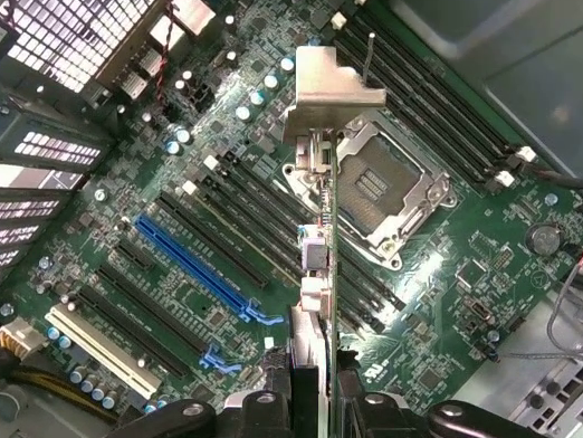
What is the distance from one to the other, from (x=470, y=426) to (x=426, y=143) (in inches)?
8.71

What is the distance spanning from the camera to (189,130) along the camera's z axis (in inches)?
11.24

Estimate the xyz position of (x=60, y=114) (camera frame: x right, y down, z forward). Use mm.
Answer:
(-118, -53, 223)

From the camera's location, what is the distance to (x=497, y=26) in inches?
9.15

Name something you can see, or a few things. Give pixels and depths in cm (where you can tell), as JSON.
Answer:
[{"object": "CPU socket", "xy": [382, 189], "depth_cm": 29.0}, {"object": "gpu", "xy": [315, 260]}]

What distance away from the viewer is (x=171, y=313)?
0.954 feet

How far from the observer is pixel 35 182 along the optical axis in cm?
23.1

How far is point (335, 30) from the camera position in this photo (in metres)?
0.273

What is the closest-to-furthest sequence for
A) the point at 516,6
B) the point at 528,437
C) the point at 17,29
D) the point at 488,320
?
the point at 528,437
the point at 17,29
the point at 516,6
the point at 488,320

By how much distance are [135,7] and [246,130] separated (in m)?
0.092

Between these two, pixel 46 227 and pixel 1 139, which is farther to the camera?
pixel 46 227

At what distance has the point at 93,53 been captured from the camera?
23.0 cm

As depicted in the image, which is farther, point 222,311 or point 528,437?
point 222,311

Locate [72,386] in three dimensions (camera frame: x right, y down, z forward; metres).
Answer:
(-0.145, 0.111, 0.282)

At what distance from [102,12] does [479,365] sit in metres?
0.314

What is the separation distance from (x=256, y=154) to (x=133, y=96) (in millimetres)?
82

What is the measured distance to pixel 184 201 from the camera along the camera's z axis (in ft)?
0.943

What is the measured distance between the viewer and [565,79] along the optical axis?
0.226 metres
